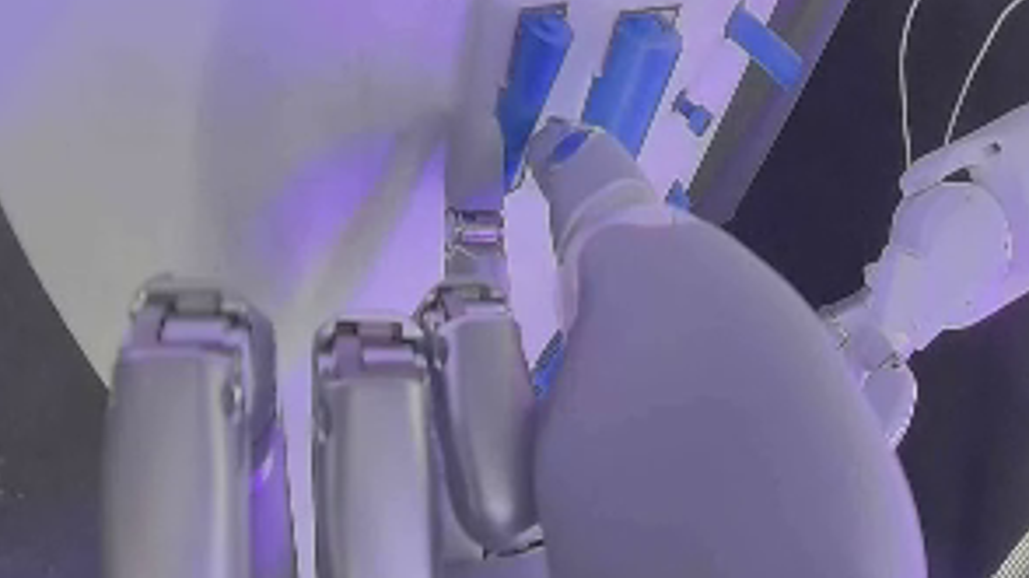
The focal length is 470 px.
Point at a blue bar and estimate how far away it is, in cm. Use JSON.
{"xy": [624, 96], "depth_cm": 14.3}
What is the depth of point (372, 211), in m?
0.126
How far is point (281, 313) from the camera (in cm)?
11.9
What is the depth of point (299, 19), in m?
0.079
